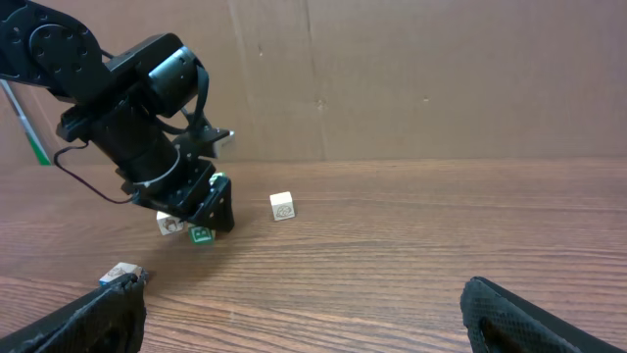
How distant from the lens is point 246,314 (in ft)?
1.057

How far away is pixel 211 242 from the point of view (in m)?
0.443

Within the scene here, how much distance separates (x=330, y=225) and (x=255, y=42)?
0.369 metres

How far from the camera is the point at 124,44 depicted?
2.173ft

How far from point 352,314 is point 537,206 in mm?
302

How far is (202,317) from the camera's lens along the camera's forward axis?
326mm

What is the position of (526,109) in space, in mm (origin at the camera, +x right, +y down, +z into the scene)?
(356, -109, 520)

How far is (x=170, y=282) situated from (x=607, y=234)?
0.508 metres

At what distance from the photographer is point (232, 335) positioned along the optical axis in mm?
301

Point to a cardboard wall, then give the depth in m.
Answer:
[411,79], 0.547 m

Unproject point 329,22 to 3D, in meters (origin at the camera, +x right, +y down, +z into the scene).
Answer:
(0.032, -0.260, 0.539)

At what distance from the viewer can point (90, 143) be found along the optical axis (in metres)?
0.856

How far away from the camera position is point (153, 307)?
0.346 m

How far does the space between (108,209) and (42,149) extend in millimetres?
582

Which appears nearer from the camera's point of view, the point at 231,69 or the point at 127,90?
the point at 127,90

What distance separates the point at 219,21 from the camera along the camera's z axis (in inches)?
23.09

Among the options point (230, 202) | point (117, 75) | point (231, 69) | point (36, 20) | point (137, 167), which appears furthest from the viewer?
point (231, 69)
